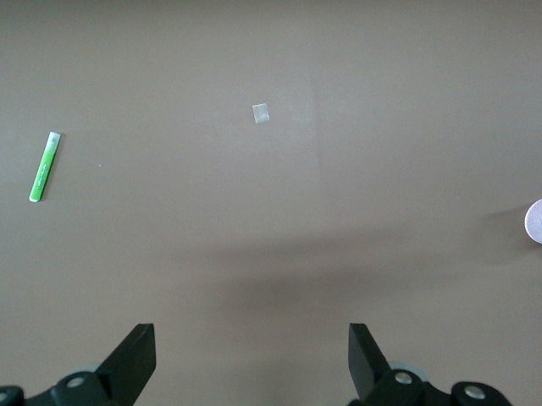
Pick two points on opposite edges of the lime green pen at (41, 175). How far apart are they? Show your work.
True span ~ 13.1 cm
Endpoints: (33, 202), (56, 132)
Apparent span = sqrt((56 - 33)**2 + (202 - 132)**2) = 74 px
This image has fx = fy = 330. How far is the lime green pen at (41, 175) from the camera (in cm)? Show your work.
Depth = focal length * true span / apparent span = 330 * 13.1 / 74 = 58.4 cm
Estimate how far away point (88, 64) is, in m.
0.549
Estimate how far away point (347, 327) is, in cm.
58.3
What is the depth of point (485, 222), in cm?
54.9
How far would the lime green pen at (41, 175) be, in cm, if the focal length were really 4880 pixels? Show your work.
Depth = focal length * true span / apparent span = 4880 * 13.1 / 74 = 863.9 cm
